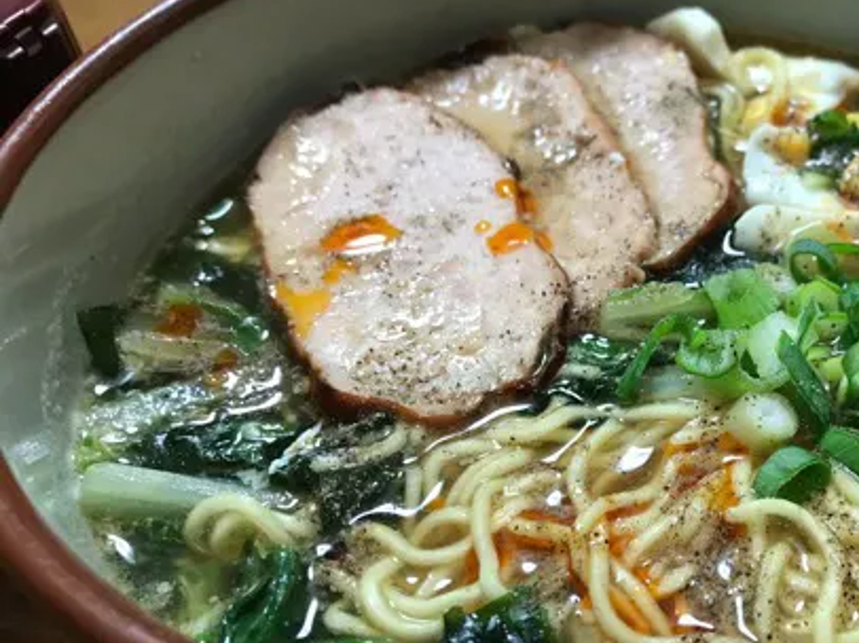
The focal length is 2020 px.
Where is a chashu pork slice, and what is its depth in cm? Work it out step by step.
Pixel: (403, 259)
Edges: (305, 115), (500, 390)
Span in pixels = √((500 − 305)² + (390 − 115)²) = 337 px
Physical span ≈ 5.0 cm
Depth = focal length × physical span / span in pixels = 2020 × 5.0 / 337 = 30.0 cm
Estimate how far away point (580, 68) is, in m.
0.34
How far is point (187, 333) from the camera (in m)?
0.30
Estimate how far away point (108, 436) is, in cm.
28.0
